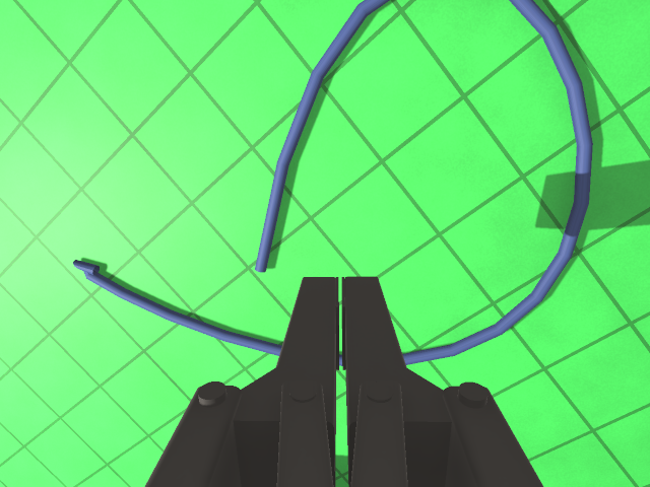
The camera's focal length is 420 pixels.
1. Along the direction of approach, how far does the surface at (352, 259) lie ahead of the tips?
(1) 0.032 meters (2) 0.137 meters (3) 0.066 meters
(3)
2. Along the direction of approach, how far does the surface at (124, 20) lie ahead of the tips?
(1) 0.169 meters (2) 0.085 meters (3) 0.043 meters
(2)
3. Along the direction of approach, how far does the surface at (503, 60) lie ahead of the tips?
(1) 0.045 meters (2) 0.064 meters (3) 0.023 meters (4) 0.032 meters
(2)
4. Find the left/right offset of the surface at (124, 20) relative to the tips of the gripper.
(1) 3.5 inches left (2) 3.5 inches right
(1)
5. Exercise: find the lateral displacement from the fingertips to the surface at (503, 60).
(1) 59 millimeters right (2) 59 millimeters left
(1)
